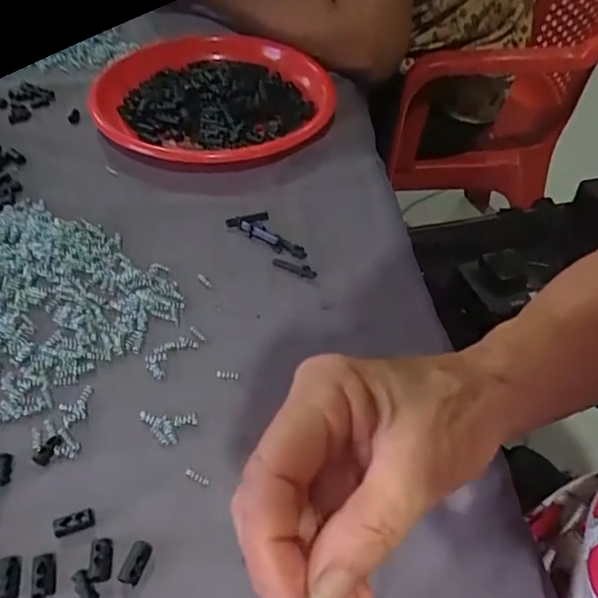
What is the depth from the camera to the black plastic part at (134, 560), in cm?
27.7
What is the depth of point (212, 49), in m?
0.524
